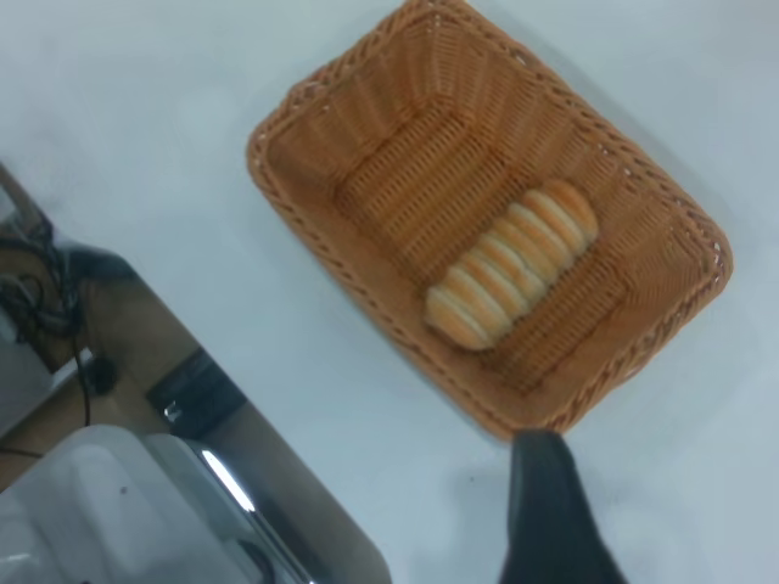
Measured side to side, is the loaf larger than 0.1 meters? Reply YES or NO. NO
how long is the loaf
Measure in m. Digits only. 0.141
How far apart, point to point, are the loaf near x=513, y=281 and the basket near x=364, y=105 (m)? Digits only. 0.178
